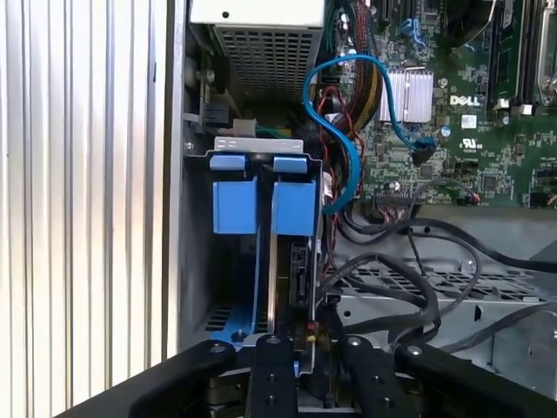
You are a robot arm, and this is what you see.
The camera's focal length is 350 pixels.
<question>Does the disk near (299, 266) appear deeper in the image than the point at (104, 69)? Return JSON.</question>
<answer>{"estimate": false}</answer>
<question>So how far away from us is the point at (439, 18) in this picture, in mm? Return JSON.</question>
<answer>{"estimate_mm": 295}</answer>
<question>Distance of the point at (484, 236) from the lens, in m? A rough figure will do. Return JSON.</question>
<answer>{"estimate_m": 0.32}</answer>
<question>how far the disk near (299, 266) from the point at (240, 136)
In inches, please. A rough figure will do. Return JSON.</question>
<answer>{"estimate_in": 4}</answer>
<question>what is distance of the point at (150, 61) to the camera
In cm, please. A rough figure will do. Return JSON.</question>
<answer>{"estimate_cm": 32}</answer>
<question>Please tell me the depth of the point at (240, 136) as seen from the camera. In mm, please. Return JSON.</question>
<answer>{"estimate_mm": 223}</answer>
